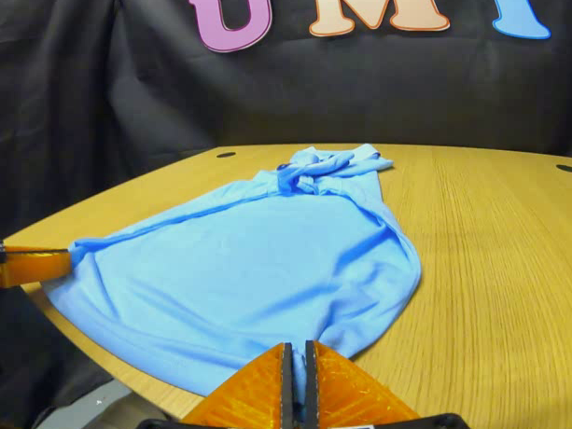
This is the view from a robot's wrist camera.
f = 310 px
As the crow flies, the worktop @ [540, 266] to the shirt @ [261, 266] is 10.0 inches.
The spot at pixel [532, 352] lies at roughly 4.6 inches from the camera.
Along the camera's viewing axis, the shirt @ [261, 266] is 10.1 inches out.
From the lens, the spot at pixel [74, 322] is about 7.5 inches away.
Of the two, the spot at pixel [468, 113] and the spot at pixel [180, 271], the farther is the spot at pixel [468, 113].
From the camera's viewpoint, the farther of the worktop @ [540, 266] and the spot at pixel [365, 24] is the spot at pixel [365, 24].
Between the spot at pixel [231, 295] and the spot at pixel [369, 304], the greater distance from the camera belongs to the spot at pixel [231, 295].
